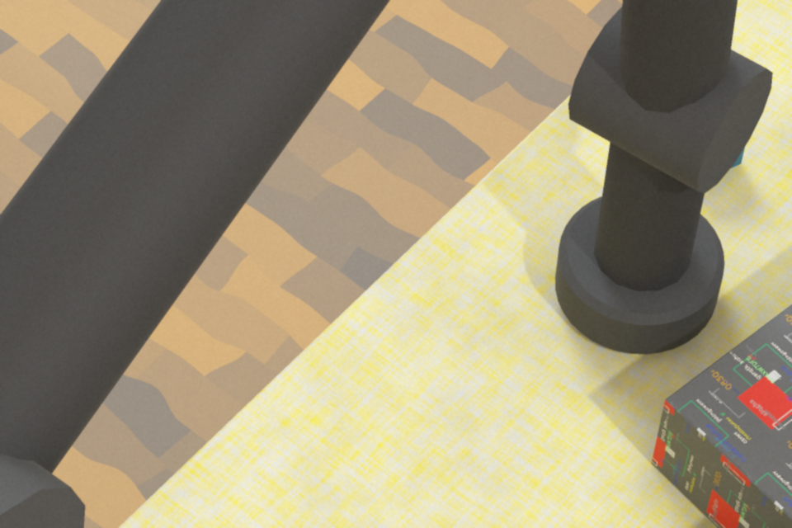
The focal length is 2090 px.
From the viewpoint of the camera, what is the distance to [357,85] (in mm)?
2401

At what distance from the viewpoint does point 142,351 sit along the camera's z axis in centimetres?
218.9

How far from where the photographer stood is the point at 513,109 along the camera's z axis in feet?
7.82

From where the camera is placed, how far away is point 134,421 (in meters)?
2.14

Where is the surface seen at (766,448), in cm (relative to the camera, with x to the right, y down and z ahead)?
(17.2, 8.6, 97.3)

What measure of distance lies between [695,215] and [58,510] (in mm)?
558

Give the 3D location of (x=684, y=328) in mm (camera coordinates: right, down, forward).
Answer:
(146, 33, 1062)

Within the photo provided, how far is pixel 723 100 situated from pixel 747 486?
18.1 cm

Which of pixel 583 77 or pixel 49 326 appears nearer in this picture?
pixel 49 326

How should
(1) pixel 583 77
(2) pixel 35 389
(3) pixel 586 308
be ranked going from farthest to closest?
(3) pixel 586 308
(1) pixel 583 77
(2) pixel 35 389

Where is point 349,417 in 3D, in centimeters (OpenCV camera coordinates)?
(-2.3, 7.7, 105.4)

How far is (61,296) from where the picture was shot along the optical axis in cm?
52.2

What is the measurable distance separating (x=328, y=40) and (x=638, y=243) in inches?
19.39

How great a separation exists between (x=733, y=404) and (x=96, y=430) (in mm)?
1242

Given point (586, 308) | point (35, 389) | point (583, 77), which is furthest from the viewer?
point (586, 308)

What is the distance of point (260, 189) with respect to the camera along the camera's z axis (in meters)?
2.31

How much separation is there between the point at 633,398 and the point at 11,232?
579mm

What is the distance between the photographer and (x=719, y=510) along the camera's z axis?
1006 millimetres

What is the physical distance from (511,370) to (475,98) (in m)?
1.34

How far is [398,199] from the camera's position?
230.7 centimetres

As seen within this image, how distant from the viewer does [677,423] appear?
99.2 centimetres

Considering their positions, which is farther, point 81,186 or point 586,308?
point 586,308
